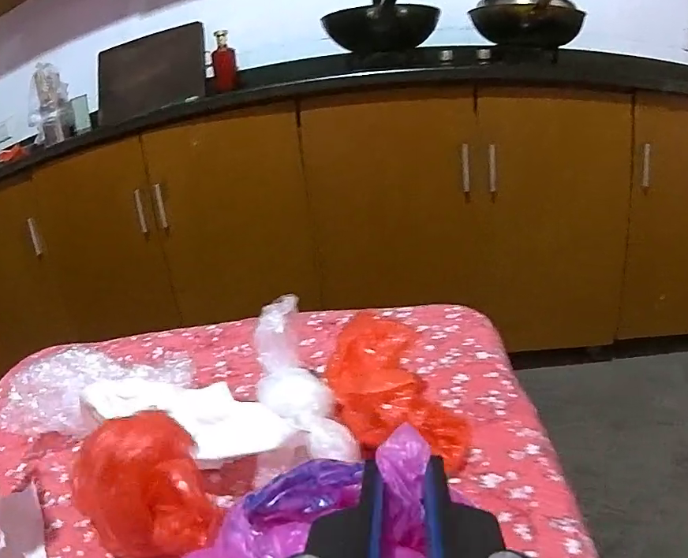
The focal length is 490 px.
| the point at (588,329) z distance from camera | 114 centimeters |
| the point at (173,150) z distance from camera | 106 centimeters |
| the point at (629,337) depth value | 114 centimeters |
| viewer distance to the point at (584,82) | 92 centimeters |
| camera range to the point at (318,132) | 103 centimeters |
| d(the point at (318,132), the point at (629,337)) | 95 centimeters |
